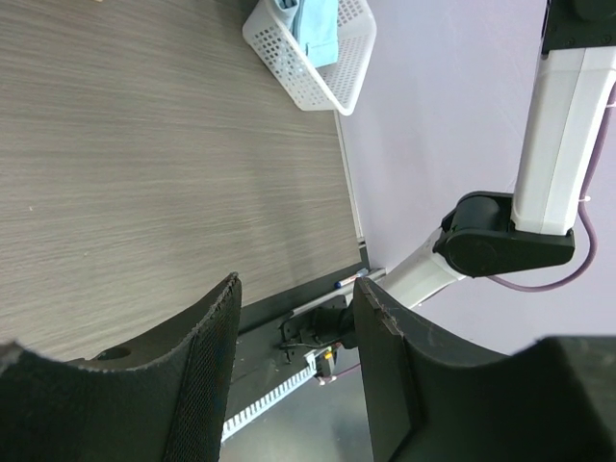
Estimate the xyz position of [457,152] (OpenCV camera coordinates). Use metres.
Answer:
(0.327, -0.177, 0.827)

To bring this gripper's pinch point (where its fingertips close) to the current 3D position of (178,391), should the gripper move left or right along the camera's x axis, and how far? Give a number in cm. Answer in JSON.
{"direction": "left", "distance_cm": 2.1}

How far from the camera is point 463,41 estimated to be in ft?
2.595

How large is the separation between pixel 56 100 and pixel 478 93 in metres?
0.751

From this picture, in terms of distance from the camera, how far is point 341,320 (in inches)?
25.71

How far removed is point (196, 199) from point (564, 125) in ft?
1.463

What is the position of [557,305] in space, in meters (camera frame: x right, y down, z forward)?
(0.500, 0.146, 0.751)

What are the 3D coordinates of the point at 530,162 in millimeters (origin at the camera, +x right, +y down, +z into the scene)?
(206, -66, 347)

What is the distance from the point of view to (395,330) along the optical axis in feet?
0.290

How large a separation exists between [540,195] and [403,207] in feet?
1.855

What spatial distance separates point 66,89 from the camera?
0.426m

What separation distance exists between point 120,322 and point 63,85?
279 millimetres

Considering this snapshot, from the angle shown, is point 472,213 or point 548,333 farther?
point 548,333

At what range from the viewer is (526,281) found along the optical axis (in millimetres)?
779

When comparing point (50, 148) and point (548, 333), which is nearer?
point (50, 148)

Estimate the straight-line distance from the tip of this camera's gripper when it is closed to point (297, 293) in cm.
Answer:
55.6

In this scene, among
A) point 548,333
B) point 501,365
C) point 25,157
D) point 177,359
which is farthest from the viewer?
point 548,333

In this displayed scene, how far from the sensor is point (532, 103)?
1.086 ft

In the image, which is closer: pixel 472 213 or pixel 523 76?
pixel 472 213

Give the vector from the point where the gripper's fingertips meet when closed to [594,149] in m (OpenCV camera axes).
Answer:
(0.268, -0.095, 0.196)

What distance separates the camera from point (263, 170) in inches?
26.16

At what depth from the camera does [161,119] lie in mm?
517

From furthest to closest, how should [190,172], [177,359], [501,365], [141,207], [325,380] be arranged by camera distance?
[325,380]
[190,172]
[141,207]
[177,359]
[501,365]

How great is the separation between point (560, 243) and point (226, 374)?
0.357 meters

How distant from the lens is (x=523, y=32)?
28.53 inches

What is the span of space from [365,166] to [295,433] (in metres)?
0.629

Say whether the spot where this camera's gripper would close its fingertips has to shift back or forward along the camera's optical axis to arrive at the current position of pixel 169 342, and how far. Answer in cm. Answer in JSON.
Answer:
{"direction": "back", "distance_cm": 6.9}
